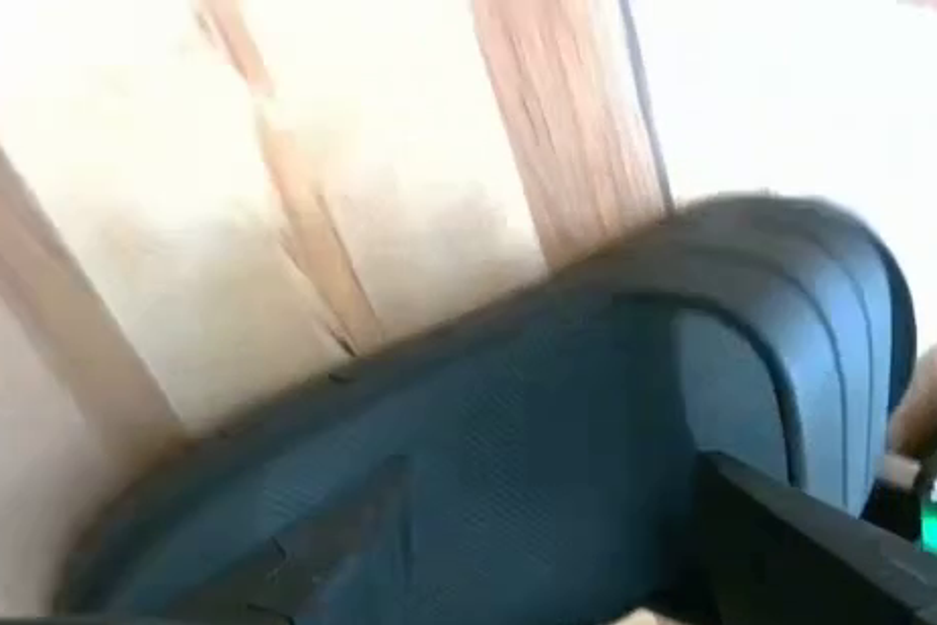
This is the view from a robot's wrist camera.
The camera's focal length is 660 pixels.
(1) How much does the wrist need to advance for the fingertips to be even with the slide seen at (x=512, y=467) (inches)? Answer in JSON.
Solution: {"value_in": 0.8}
